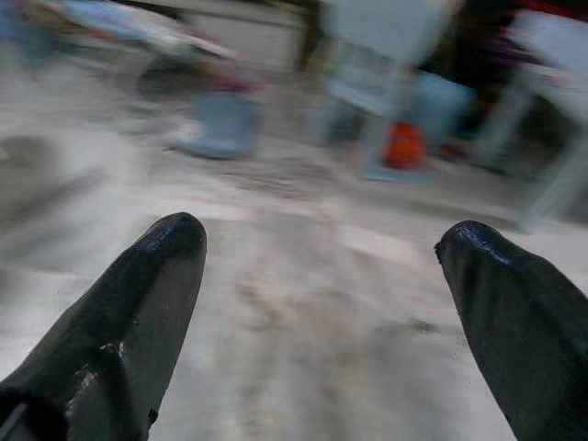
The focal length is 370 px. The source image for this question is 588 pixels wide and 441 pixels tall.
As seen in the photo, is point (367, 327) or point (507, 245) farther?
point (367, 327)

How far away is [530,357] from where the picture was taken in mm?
67

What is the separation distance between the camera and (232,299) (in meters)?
0.947

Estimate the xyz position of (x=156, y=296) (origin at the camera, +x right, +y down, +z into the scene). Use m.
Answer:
(-0.026, 0.015, 0.069)

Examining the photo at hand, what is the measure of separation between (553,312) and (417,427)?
90.0cm

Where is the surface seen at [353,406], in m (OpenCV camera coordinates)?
(0.128, 0.427, 0.822)

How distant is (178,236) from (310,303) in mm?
926

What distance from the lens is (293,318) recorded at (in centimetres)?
93.9

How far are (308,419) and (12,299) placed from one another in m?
0.731

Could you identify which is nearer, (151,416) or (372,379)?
(151,416)

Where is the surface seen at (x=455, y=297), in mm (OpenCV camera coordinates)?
(41, 21, 95)

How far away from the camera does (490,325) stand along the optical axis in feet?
0.260

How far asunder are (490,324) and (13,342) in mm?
1010

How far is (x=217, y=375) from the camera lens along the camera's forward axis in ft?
2.702

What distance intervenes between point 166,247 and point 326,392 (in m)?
0.856

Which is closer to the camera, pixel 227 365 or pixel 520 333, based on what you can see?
pixel 520 333

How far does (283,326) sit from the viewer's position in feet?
3.015

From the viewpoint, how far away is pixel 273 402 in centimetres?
80.6

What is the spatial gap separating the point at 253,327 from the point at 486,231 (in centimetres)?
87.0

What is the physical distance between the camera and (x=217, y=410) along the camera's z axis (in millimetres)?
784

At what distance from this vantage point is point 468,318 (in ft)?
0.290
